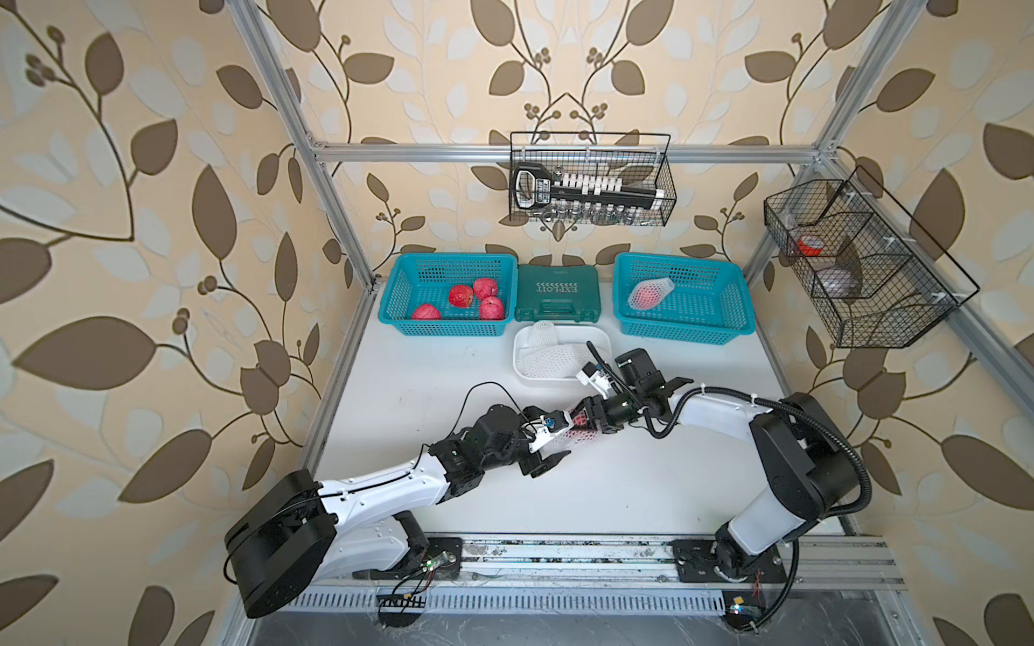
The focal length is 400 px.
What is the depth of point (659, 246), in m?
1.17
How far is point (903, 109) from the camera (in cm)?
74.1
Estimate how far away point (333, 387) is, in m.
1.05
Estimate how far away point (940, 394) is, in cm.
67.5
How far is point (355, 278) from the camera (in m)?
1.22
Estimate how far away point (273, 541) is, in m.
0.44
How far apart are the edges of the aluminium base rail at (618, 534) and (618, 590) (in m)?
0.09
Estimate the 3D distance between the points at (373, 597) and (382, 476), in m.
0.37
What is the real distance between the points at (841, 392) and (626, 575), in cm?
62.1
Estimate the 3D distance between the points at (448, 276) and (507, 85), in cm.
54.9
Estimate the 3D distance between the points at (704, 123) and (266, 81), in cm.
93.4
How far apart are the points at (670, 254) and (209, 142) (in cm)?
110.7
